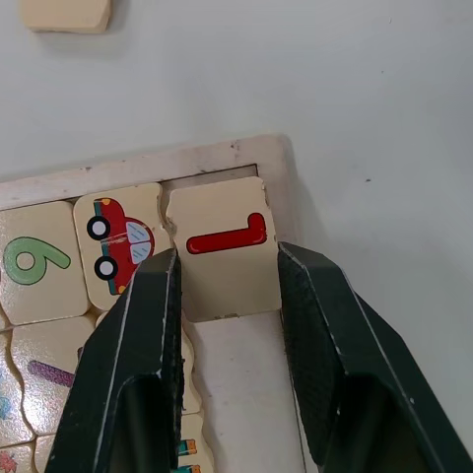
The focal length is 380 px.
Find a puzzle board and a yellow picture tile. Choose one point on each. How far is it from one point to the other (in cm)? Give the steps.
Puzzle board: at (266, 406), depth: about 11.6 cm
Yellow picture tile: at (33, 240), depth: about 11.5 cm
Difference in the image plane: about 8.7 cm
Depth difference = 11.6 - 11.5 = 0.1 cm
Total distance = sqrt(difference in the image plane^2 + depth difference^2) = sqrt(8.7^2 + 0.1^2) = 8.7 cm
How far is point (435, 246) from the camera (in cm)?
11.1
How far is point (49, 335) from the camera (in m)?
0.117
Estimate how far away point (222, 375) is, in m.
0.115
